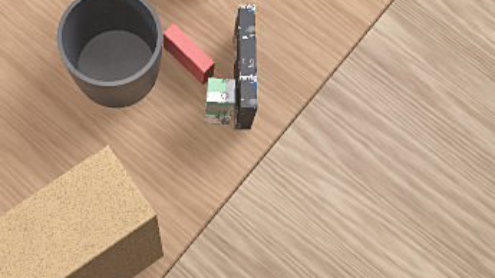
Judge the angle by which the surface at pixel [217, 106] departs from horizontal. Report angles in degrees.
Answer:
88
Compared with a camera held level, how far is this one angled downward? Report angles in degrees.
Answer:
76
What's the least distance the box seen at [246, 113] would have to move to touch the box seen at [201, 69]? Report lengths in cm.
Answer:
2.0
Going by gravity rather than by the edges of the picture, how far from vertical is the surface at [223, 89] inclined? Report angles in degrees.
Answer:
90
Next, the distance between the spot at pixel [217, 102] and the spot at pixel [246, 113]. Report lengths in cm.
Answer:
3.3
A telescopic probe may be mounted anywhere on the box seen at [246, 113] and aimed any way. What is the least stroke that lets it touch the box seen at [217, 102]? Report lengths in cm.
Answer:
0.4
